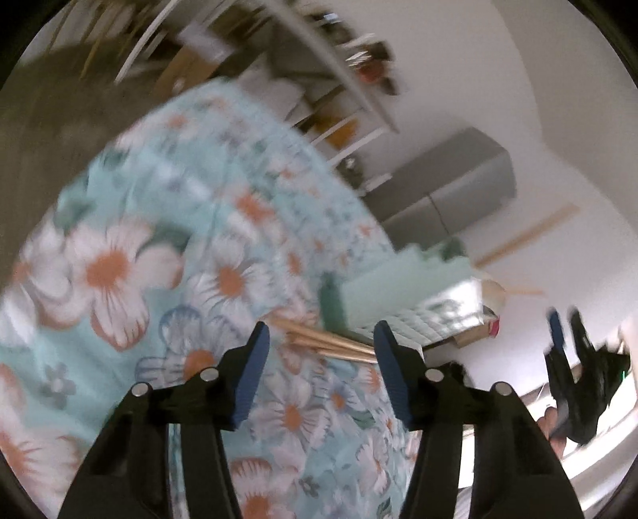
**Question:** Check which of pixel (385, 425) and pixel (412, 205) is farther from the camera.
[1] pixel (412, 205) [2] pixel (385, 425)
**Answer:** 1

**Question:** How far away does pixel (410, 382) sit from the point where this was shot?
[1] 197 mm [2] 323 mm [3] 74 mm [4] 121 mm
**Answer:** 3

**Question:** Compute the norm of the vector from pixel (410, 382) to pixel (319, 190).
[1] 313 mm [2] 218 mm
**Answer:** 1

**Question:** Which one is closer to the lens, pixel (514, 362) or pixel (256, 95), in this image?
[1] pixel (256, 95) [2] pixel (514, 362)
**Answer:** 1

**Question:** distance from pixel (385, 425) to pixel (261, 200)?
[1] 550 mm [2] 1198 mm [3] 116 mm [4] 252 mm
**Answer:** 4

